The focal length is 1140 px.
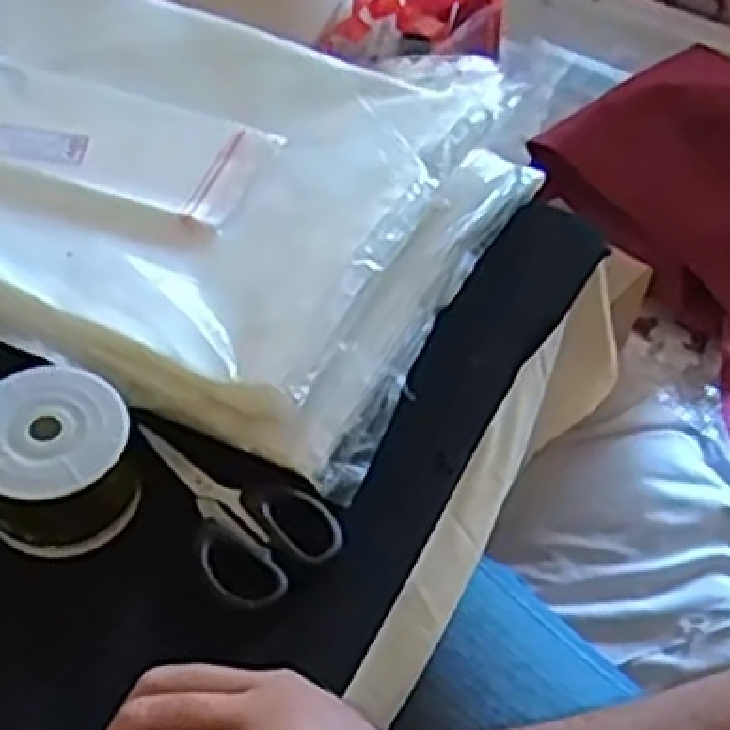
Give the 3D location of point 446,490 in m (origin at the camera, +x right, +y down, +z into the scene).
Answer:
(0.040, 0.061, 0.546)

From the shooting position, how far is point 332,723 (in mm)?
379

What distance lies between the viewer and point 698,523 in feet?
3.49

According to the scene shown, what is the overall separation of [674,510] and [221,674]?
0.76 m

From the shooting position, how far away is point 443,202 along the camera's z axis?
2.024 feet

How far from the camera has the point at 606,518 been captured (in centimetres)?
104.8

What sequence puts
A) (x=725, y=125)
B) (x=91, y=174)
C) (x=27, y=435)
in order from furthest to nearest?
(x=725, y=125)
(x=91, y=174)
(x=27, y=435)

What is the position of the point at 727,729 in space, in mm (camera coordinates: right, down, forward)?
(127, 128, 388)

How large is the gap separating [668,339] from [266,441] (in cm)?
77.9

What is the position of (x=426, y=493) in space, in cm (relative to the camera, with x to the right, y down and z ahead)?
(3.0, 6.3, 54.3)

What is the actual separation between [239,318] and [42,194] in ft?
0.43

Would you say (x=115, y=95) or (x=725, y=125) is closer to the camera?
(x=115, y=95)

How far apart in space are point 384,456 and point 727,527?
641 mm

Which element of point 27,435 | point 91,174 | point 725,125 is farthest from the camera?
point 725,125

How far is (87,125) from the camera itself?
0.63 m

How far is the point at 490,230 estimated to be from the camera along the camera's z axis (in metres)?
0.62

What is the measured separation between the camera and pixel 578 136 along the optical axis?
4.037ft

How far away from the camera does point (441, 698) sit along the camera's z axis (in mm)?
541

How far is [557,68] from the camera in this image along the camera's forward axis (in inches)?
53.29

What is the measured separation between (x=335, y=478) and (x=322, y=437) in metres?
0.02

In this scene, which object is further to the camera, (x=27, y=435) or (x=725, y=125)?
(x=725, y=125)

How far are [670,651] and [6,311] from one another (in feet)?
2.31
